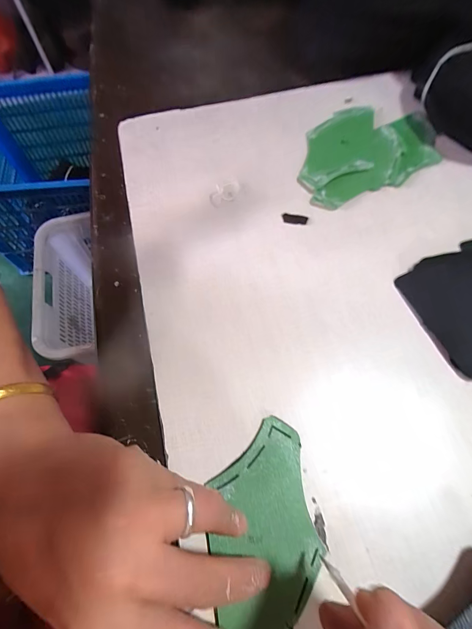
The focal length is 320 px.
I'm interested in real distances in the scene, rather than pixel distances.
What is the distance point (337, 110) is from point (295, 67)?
8.5cm

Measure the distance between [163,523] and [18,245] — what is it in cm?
117.1

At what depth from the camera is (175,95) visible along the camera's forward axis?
1.730 ft

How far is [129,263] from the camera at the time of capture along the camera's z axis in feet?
0.939

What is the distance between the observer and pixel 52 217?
3.047ft

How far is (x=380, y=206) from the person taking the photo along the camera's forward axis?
0.301 meters

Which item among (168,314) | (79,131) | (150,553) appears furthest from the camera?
(79,131)

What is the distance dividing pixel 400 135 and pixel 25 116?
1.304 metres

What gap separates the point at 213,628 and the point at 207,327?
0.587 ft

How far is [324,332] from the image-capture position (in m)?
0.253

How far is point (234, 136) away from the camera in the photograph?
1.119 feet

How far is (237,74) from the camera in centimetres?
44.2

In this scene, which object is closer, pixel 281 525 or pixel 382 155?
pixel 281 525

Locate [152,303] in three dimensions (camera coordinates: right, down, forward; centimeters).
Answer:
(-7.0, -0.9, 26.6)

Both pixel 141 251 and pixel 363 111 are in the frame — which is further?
pixel 363 111

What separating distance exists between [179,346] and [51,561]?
14.4 cm

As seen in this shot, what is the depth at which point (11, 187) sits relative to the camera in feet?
2.789

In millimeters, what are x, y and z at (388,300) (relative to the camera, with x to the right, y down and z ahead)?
(126, -11, 261)

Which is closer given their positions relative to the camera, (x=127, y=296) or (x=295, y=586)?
(x=295, y=586)

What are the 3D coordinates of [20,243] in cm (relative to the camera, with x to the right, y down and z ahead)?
(-70.4, -23.2, 103.6)

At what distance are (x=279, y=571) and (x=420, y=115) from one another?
0.441 meters

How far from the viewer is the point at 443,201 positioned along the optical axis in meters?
0.296

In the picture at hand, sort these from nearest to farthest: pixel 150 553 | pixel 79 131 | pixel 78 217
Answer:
pixel 150 553
pixel 78 217
pixel 79 131
